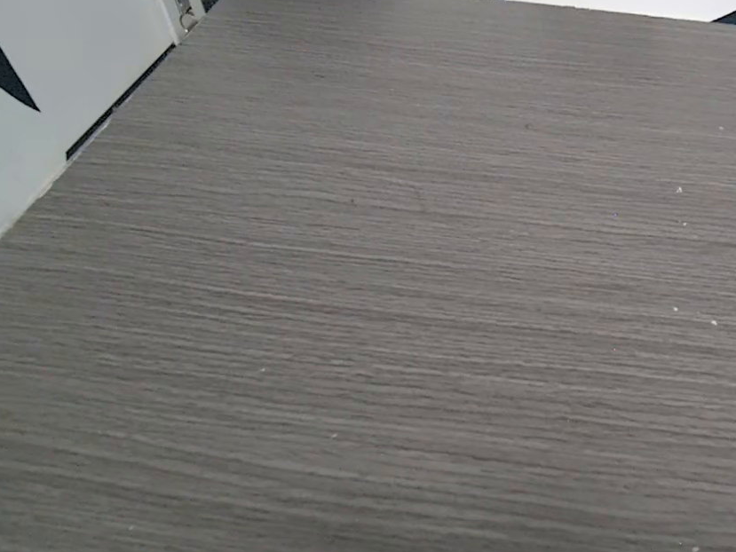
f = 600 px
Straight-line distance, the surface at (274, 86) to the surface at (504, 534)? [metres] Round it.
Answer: 0.26 metres
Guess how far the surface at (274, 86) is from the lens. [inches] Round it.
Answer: 14 inches
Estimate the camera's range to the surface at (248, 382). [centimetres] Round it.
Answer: 22 centimetres
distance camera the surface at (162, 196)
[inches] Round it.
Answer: 12 inches
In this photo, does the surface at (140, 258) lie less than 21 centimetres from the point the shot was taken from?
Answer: no
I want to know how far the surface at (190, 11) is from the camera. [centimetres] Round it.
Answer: 46 centimetres
